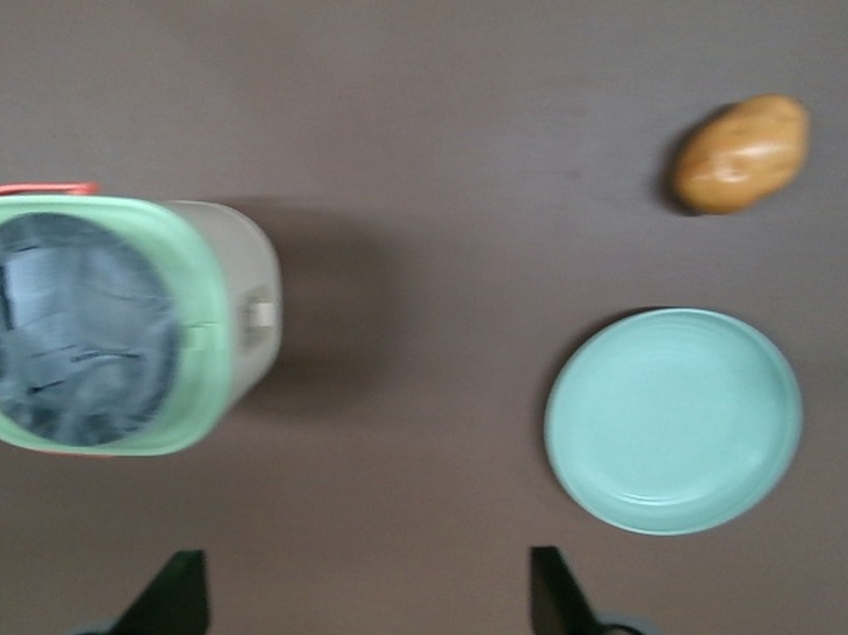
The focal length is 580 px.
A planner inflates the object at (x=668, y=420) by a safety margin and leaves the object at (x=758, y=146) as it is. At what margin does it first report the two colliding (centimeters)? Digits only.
7.6

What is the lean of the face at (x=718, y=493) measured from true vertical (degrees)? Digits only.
69

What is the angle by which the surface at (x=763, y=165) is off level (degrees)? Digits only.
11

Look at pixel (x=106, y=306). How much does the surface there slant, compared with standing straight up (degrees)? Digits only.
82

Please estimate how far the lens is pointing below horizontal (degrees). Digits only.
79

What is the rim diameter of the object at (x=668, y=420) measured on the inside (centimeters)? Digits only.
18.6

